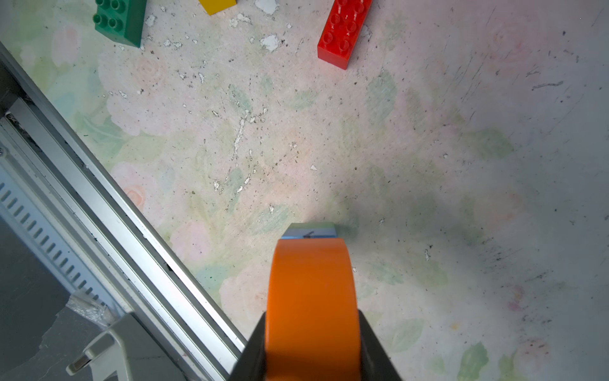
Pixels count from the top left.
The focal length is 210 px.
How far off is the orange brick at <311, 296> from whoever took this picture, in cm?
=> roughly 7.6 cm
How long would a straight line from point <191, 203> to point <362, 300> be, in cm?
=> roughly 21.8 cm
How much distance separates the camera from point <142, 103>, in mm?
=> roughly 239 mm
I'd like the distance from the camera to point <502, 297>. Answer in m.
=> roughly 0.232 m
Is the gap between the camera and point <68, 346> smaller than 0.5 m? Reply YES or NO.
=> YES
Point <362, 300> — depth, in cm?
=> roughly 24.1 cm
